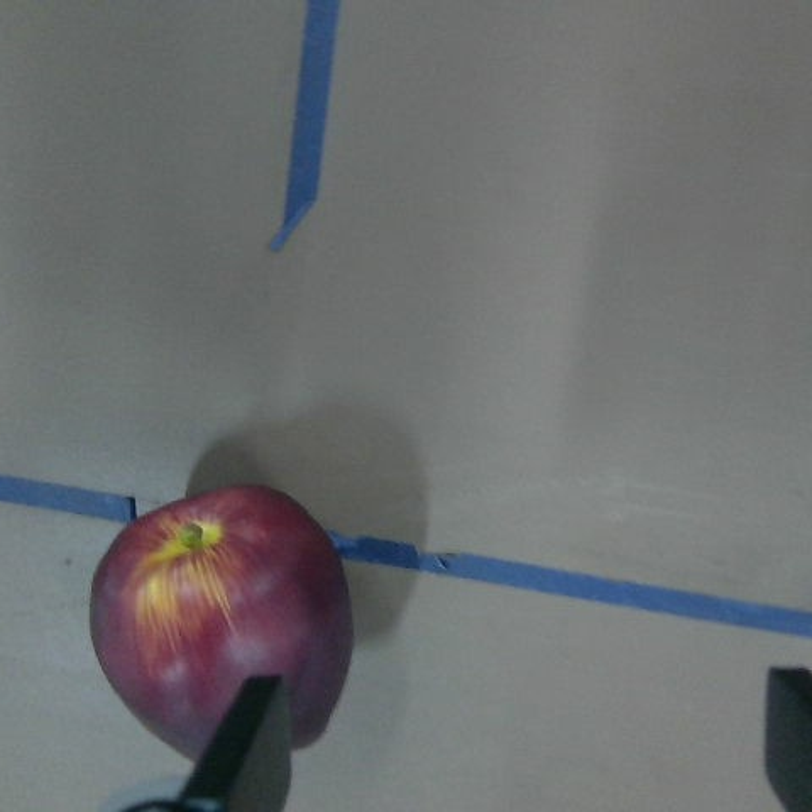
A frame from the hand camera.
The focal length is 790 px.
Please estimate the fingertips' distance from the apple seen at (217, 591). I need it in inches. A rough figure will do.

It's 4in.

